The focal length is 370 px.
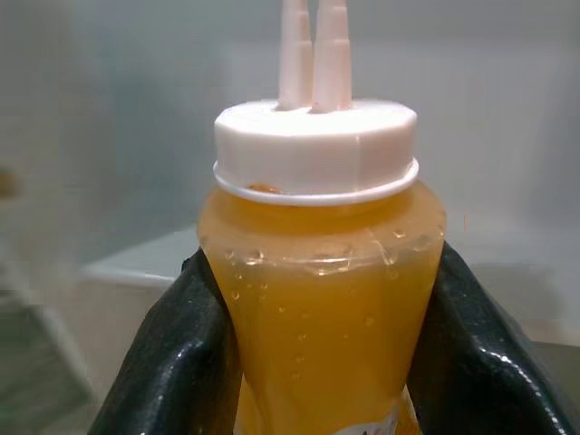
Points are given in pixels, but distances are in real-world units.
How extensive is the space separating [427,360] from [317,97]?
1.98 inches

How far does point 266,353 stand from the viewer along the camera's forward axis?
0.207ft

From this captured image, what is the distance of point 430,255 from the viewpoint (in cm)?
6.1

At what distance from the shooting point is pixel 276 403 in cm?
6.7

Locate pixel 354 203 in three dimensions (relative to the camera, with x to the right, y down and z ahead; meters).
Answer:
(0.010, -0.002, 0.058)

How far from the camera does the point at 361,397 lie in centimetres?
6.6

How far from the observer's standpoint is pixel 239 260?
0.192 feet

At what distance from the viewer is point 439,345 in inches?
2.46

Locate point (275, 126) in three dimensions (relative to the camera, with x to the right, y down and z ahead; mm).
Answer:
(-2, -13, 57)

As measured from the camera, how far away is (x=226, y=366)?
0.061 metres

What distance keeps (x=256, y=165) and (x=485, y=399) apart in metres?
0.050

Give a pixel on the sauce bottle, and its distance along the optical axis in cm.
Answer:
(323,271), 5.5 cm

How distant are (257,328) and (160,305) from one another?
0.017 m

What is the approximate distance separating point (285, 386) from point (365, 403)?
1.5cm

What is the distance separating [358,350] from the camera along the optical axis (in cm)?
6.2
